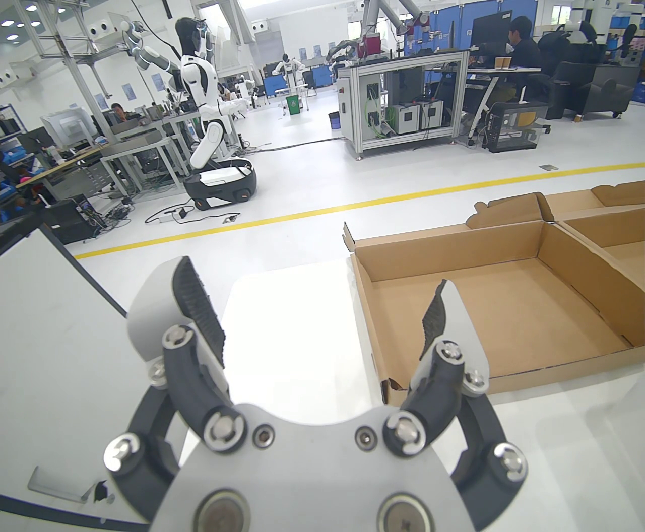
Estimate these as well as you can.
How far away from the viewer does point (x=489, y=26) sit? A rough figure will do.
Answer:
2.0 m
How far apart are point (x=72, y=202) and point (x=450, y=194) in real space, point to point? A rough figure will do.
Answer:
3.6 m
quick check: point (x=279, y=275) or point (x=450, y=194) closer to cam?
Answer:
point (x=279, y=275)
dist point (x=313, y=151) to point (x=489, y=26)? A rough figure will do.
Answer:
2.2 m
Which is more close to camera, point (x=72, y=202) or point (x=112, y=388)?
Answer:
point (x=112, y=388)
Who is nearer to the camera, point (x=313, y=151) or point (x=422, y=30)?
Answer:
point (x=422, y=30)
